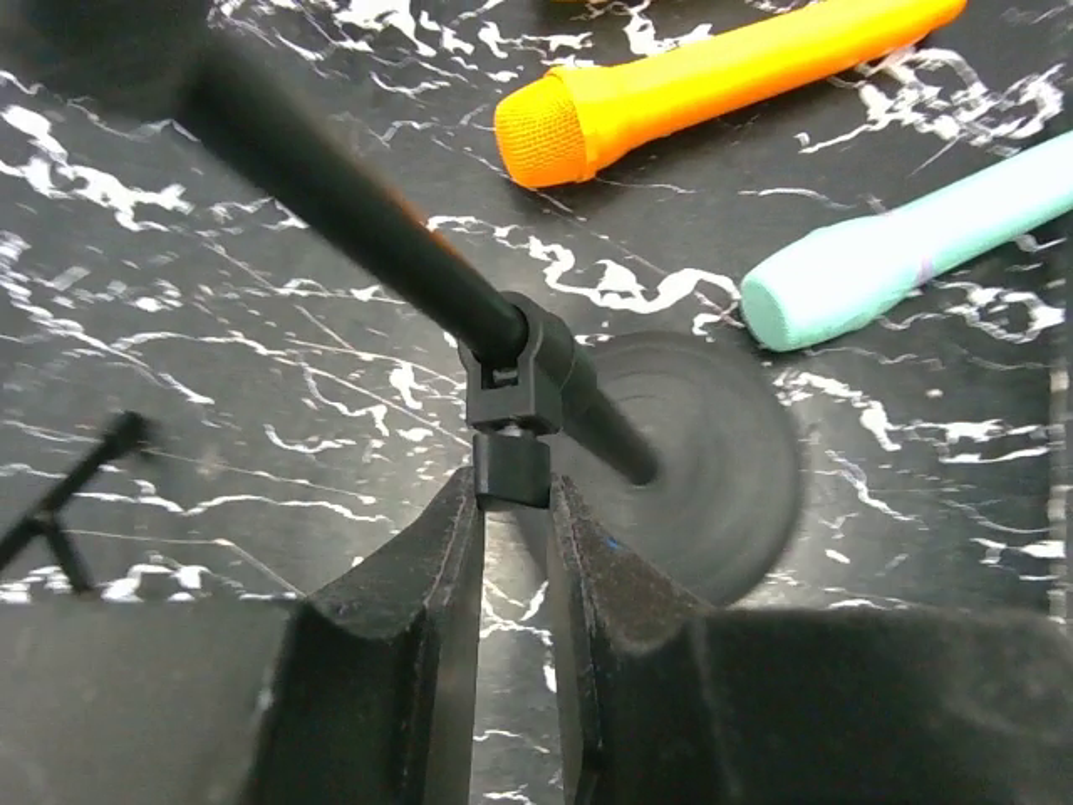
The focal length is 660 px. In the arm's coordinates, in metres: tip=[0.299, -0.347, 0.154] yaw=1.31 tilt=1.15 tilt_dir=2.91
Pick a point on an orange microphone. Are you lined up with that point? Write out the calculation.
Orange microphone: pixel (567, 124)
Going straight down, the gripper lands at: (515, 488)
Error right in the picture: about 0.015 m
Error up in the picture: about 0.168 m
Picture right, in the arm's axes = (cos(yaw), sin(yaw)) = (cos(1.31), sin(1.31)) = (0.258, 0.966)
Picture up, in the arm's axes = (-sin(yaw), cos(yaw)) = (-0.966, 0.258)
Move = error right * picture right + error up * picture up = 0.015 * (0.258, 0.966) + 0.168 * (-0.966, 0.258) = (-0.158, 0.058) m
Target = tip + move = (0.299, -0.347) + (-0.158, 0.058) = (0.141, -0.289) m
Distance to move = sqrt((-0.158)^2 + 0.058^2) = 0.168 m
Lined up (within 0.02 m)? 0.168 >= 0.02, so no
